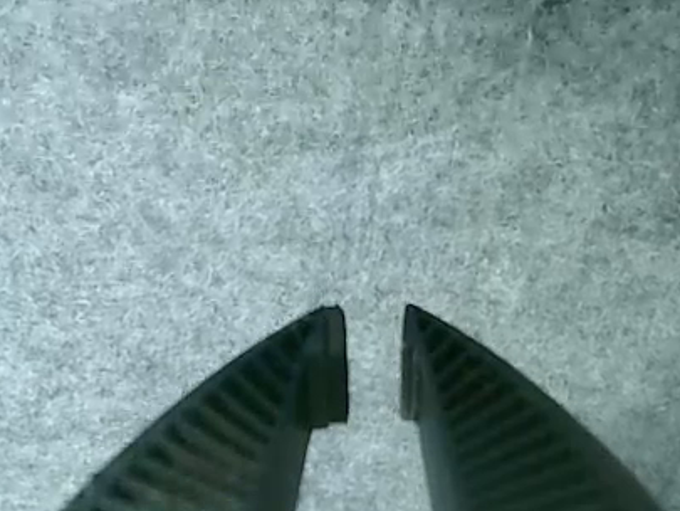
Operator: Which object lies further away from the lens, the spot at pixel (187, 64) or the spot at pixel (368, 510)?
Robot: The spot at pixel (368, 510).
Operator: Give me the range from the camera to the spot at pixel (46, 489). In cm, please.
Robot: About 20.3 centimeters.
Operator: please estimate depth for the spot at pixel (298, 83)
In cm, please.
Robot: About 16.8 centimeters.
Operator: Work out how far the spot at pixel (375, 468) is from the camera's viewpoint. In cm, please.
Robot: About 19.5 centimeters.
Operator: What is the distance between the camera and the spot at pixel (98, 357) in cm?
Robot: About 18.7 centimeters.
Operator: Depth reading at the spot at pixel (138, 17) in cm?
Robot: About 16.2 centimeters.
